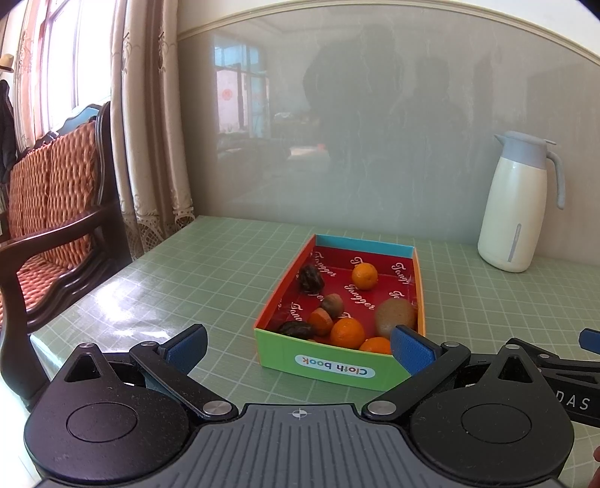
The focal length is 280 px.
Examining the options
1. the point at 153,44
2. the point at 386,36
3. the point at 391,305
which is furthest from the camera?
the point at 153,44

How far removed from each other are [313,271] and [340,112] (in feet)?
1.189

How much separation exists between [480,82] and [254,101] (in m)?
0.501

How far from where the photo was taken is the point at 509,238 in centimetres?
39.8

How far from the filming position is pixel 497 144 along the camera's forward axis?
43.3 centimetres

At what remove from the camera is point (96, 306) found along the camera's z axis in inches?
13.84

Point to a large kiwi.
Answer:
(395, 317)

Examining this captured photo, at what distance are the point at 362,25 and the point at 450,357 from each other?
621mm

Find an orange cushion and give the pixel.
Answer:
(52,210)

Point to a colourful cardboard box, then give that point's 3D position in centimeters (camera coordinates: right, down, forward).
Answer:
[330, 366], at (2.9, 9.8, 24.4)

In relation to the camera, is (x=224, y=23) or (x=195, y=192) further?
(x=195, y=192)

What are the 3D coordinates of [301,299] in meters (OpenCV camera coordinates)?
(0.003, 0.054, 0.382)

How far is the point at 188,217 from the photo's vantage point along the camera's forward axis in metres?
0.702

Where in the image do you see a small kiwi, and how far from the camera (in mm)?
(333, 305), 331 mm

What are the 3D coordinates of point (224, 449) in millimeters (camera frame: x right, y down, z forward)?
(-15, 39, 46)

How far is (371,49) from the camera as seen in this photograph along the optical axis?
1.436 ft

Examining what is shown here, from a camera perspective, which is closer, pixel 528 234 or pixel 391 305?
pixel 391 305

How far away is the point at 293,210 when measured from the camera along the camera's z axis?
2.158 ft

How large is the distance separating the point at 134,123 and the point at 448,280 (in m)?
0.743

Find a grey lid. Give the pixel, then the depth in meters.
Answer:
(524, 151), 0.337 meters

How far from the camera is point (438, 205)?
0.539 metres

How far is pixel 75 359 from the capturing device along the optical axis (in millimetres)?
69
